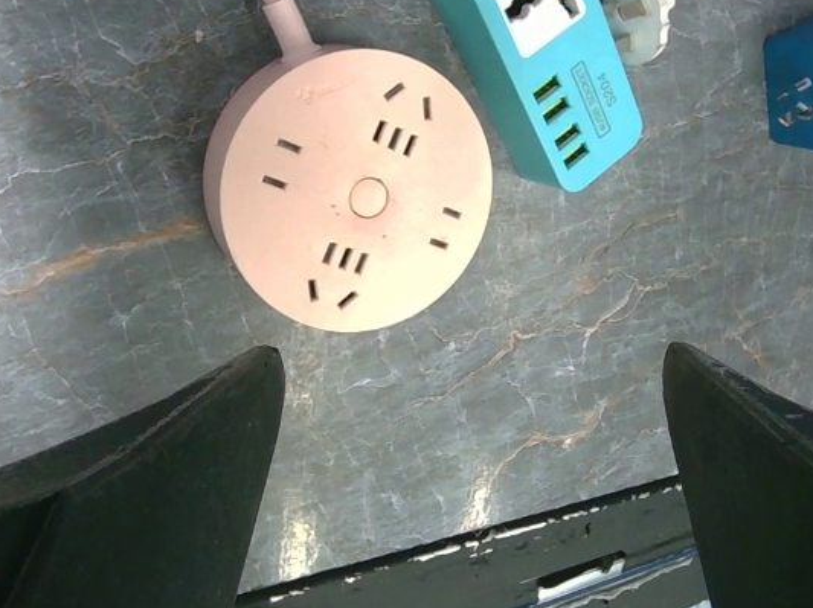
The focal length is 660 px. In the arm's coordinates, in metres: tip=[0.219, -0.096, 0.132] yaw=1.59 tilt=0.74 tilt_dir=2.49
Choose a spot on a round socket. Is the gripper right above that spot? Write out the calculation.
Round socket: pixel (348, 209)
Where the gripper would land: (332, 249)
Gap right in the image: about 0.006 m
Gap up in the image: about 0.013 m
Image right, in the arm's axes = (cos(yaw), sin(yaw)) = (cos(1.59), sin(1.59)) = (-0.019, 1.000)
Image up, in the arm's axes = (-sin(yaw), cos(yaw)) = (-1.000, -0.019)
Move = gap right * image right + gap up * image up = 0.006 * (-0.019, 1.000) + 0.013 * (-1.000, -0.019) = (-0.013, 0.006) m
New position = tip + move = (0.219, -0.096) + (-0.013, 0.006) = (0.206, -0.090) m
Length of the move = sqrt((-0.013)^2 + 0.006^2) = 0.014 m
Lined up (within 0.02 m)? 0.014 < 0.02, so yes
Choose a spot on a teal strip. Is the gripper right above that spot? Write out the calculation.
Teal strip: pixel (523, 26)
Where the gripper would land: (332, 249)
Gap right in the image: about 0.075 m
Gap up in the image: about 0.074 m
Image right, in the arm's axes = (cos(yaw), sin(yaw)) = (cos(1.59), sin(1.59)) = (-0.019, 1.000)
Image up, in the arm's axes = (-sin(yaw), cos(yaw)) = (-1.000, -0.019)
Move = gap right * image right + gap up * image up = 0.075 * (-0.019, 1.000) + 0.074 * (-1.000, -0.019) = (-0.075, 0.074) m
New position = tip + move = (0.219, -0.096) + (-0.075, 0.074) = (0.144, -0.022) m
Length of the move = sqrt((-0.075)^2 + 0.074^2) = 0.105 m
Lined up (within 0.02 m)? 0.105 >= 0.02, so no
